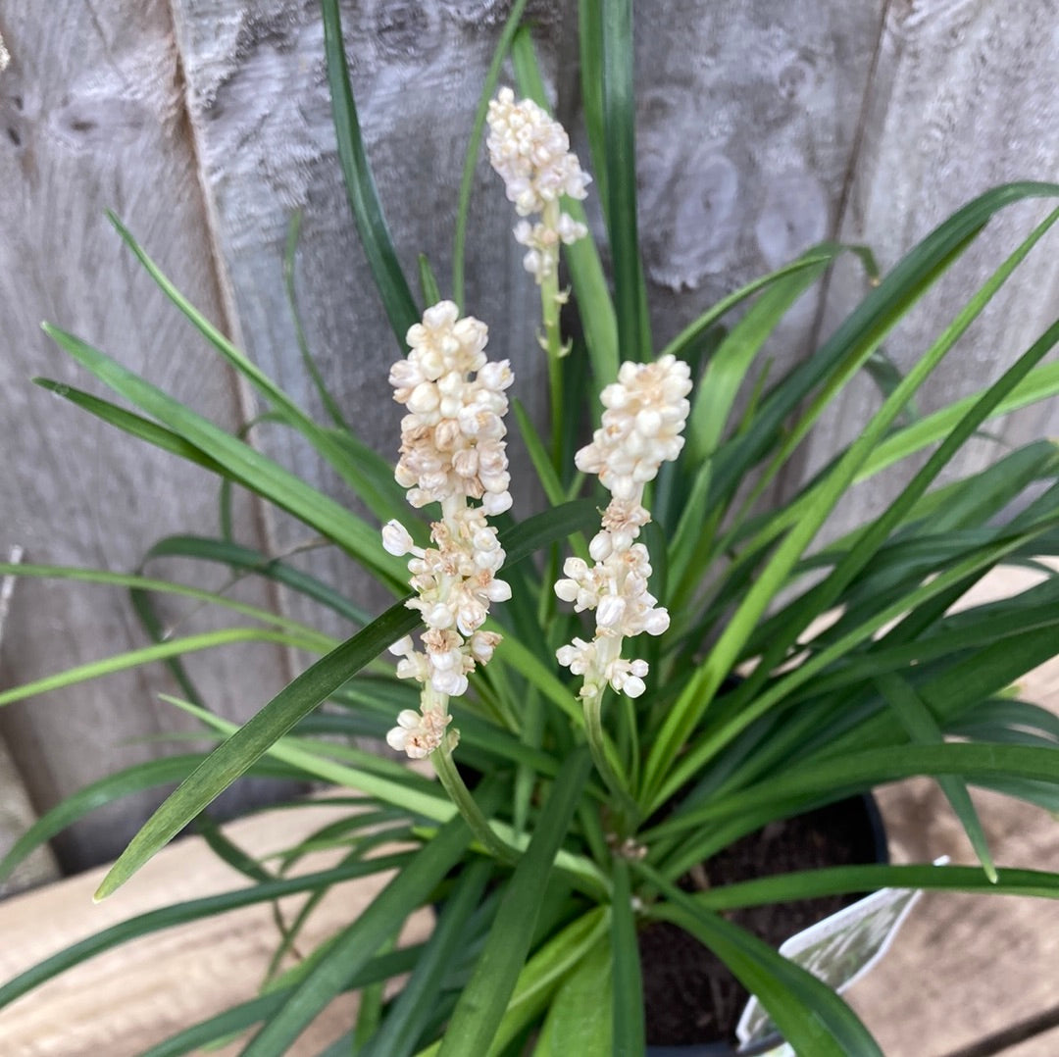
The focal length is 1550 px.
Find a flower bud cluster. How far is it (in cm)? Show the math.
Pixel: (462, 529)
Endpoints: (427, 755), (455, 307)
Size in the image = √((455 - 427)² + (755 - 307)²) = 449 px
Physical size ≈ 8.0 cm
Distance from the camera = focal length × physical size / size in the image = 1550 × 8.0 / 449 = 27.6 cm
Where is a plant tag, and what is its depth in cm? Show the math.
Pixel: (835, 951)
Endpoints: (740, 1038), (945, 856)
Size in the image = √((945 - 740)² + (1038 - 856)²) = 274 px
Physical size ≈ 7.3 cm
Distance from the camera = focal length × physical size / size in the image = 1550 × 7.3 / 274 = 41.3 cm
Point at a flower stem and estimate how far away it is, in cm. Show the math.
Pixel: (553, 339)
Endpoints: (548, 203), (557, 468)
Size in the image = √((557 - 548)² + (468 - 203)²) = 265 px
Physical size ≈ 6.8 cm
Distance from the camera = focal length × physical size / size in the image = 1550 × 6.8 / 265 = 39.8 cm
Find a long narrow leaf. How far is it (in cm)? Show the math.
Pixel: (308, 698)
Endpoints: (96, 893), (587, 503)
Size in the image = √((587 - 96)² + (893 - 503)²) = 627 px
Physical size ≈ 11.7 cm
Distance from the camera = focal length × physical size / size in the image = 1550 × 11.7 / 627 = 28.9 cm
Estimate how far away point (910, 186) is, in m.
0.520
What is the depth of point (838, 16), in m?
0.488
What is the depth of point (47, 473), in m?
0.487
